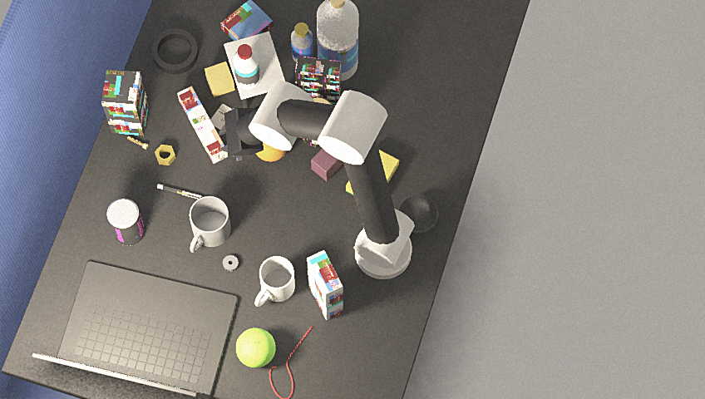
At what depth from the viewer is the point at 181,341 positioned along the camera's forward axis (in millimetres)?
3445

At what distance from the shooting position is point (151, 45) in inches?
145.45

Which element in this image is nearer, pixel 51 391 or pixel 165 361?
pixel 165 361

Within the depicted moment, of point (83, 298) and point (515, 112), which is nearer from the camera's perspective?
point (83, 298)

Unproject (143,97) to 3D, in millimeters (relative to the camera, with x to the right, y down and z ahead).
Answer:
(-448, -218, 3564)

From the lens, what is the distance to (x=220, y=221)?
11.634 feet

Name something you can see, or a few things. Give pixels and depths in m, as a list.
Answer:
- block (325, 164): 3.537 m
- bottle (246, 67): 3.471 m

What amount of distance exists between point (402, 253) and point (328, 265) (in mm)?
231

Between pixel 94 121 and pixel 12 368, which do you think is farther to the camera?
pixel 94 121

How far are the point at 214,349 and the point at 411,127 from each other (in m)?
0.651

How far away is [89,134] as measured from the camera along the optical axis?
14.040 feet

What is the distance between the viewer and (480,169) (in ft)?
14.575

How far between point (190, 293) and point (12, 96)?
58.6cm

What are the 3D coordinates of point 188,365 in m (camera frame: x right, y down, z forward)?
(-0.338, 0.342, 3.426)

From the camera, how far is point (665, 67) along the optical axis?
4.550m

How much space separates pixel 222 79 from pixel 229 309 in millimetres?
512

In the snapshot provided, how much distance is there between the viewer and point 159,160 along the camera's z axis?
357.6 centimetres

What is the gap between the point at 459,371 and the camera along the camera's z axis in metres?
4.248
